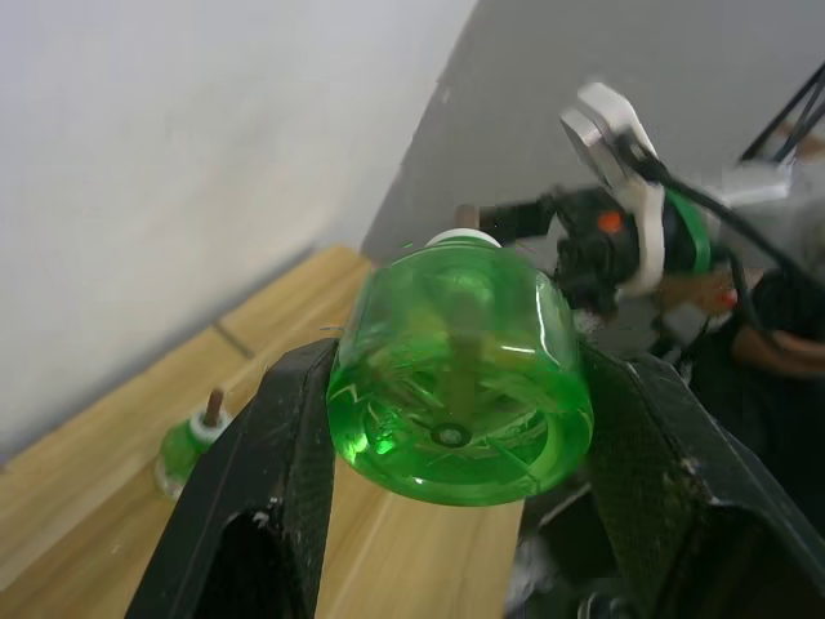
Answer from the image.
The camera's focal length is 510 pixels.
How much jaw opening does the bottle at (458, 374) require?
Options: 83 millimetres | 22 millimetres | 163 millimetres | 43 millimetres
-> 43 millimetres
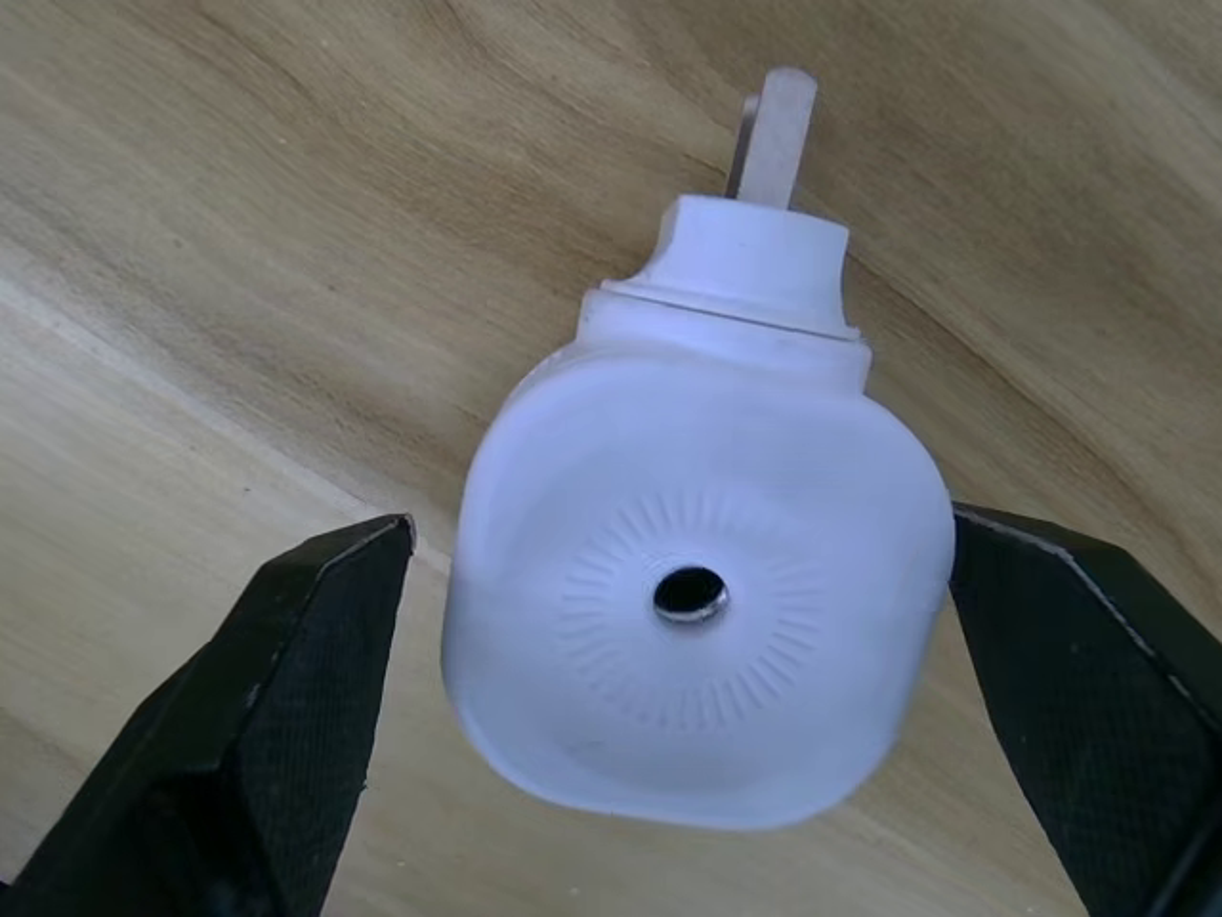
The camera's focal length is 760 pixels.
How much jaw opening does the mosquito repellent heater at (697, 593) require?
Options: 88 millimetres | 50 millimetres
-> 50 millimetres
